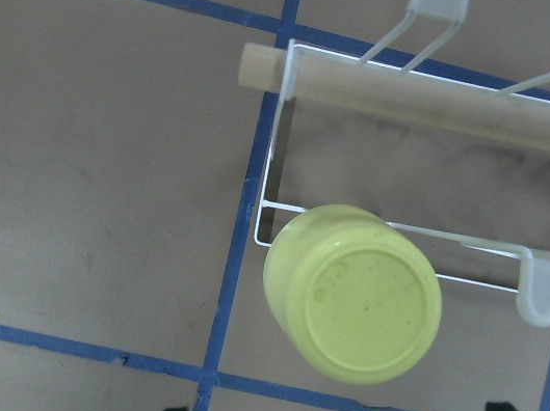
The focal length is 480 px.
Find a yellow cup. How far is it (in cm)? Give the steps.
Location: (352, 291)
Edges: (297, 348), (406, 239)
Span in pixels = √((406 − 297)² + (348 − 239)²) = 154 px
True span ≈ 5.5 cm
Distance = focal length × true span ÷ span in pixels = 480 × 5.5 ÷ 154 = 17.1 cm
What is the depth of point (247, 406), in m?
0.328
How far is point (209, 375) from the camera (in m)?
0.326
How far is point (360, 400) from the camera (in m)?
0.332
